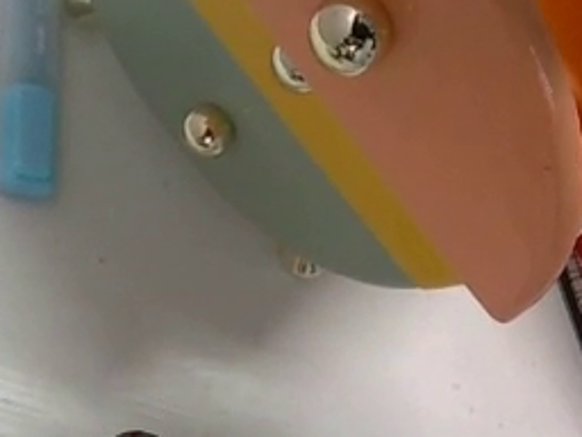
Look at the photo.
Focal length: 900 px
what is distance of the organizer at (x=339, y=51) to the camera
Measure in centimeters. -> 25.3 centimeters
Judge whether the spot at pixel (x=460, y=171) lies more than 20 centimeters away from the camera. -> Yes
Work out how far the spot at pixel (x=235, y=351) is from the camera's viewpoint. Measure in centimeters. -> 44.6 centimeters
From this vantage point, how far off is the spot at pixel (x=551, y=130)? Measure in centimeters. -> 24.4 centimeters
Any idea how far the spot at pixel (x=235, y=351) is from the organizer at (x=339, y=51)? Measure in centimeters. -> 22.7 centimeters
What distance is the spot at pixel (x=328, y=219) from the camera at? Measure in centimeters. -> 40.4 centimeters
